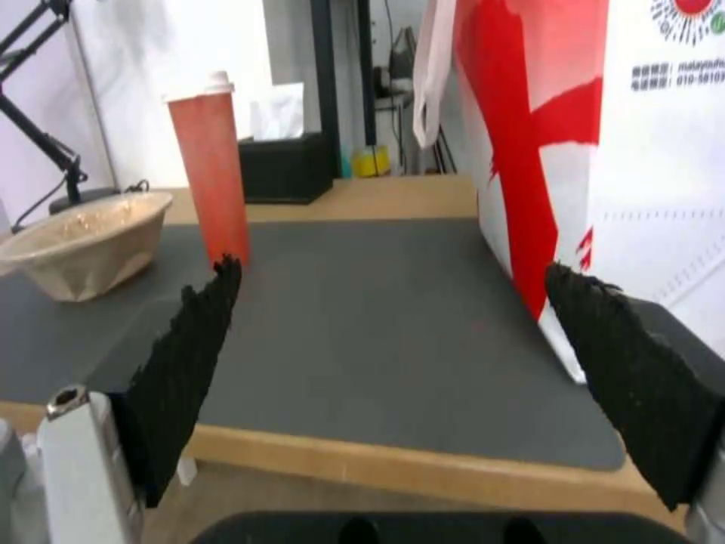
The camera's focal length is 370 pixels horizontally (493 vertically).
Find the beige paper bowl. Give the pixel, then the depth in meters. It may not be in the frame, in which case answer 'missing'.
<85, 241>, 0.42 meters
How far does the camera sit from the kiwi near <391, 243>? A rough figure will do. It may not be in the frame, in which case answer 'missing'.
missing
What's the camera's distance to the white-and-red takeout bag near <605, 150>? A rough figure will do. It may not be in the frame, in which case answer 'missing'.
That's 0.23 meters.
Estimate the distance between the camera and the spot at <361, 169>. A rough figure will do.
1.13 meters from the camera.
